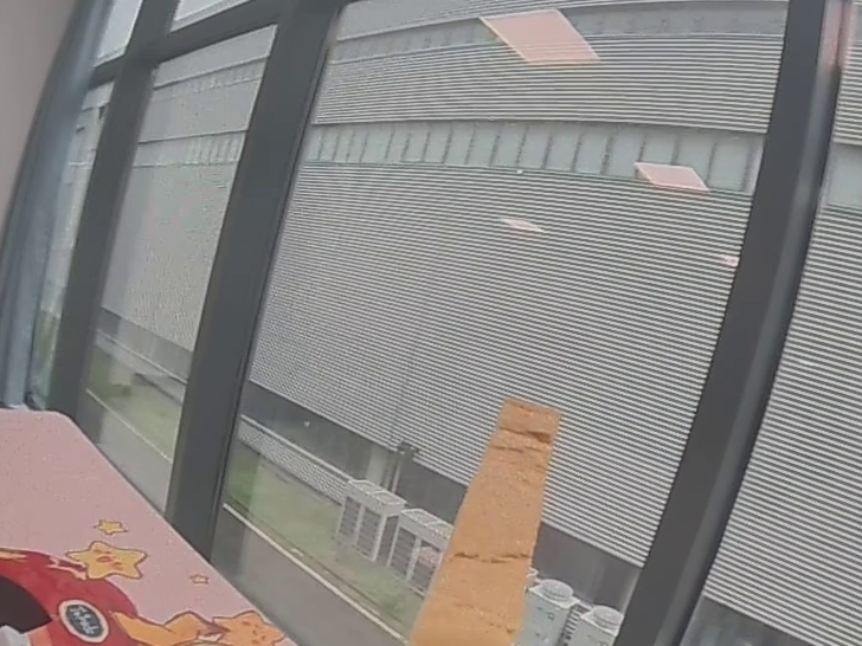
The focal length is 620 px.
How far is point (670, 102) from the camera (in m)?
1.061
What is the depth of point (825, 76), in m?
0.800
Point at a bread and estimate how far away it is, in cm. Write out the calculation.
Location: (471, 607)
Endpoints: (428, 592), (521, 624)
Apparent size = sqrt((521 - 428)**2 + (624 - 592)**2) = 98 px
Physical size ~ 1.3 cm
Depth = focal length * physical size / apparent size = 620 * 1.3 / 98 = 8.2 cm
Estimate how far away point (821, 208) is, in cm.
86.5
